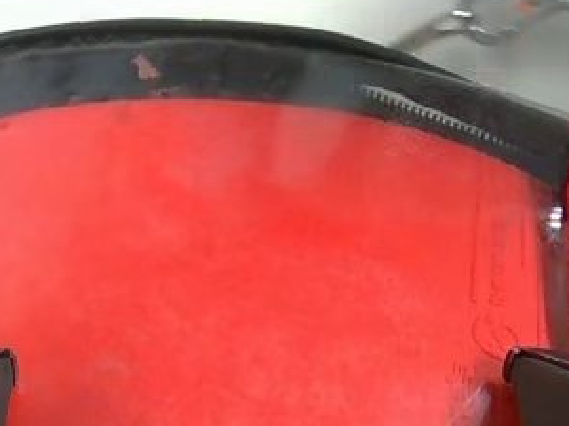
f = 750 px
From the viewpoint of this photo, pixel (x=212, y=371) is 0.11m away.
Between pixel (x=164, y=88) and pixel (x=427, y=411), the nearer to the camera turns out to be pixel (x=427, y=411).
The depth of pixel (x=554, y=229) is 0.12m.
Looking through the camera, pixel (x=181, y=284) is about 0.12m away.
